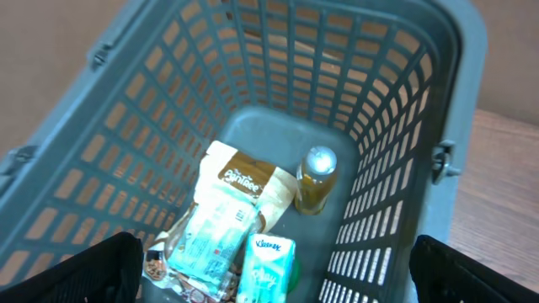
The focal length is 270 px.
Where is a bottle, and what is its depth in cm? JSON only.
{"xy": [317, 168], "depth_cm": 26.8}
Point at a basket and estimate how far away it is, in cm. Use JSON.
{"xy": [275, 77], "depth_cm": 39.8}
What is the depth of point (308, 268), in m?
0.382
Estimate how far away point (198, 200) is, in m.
0.380
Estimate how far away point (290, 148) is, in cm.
45.6
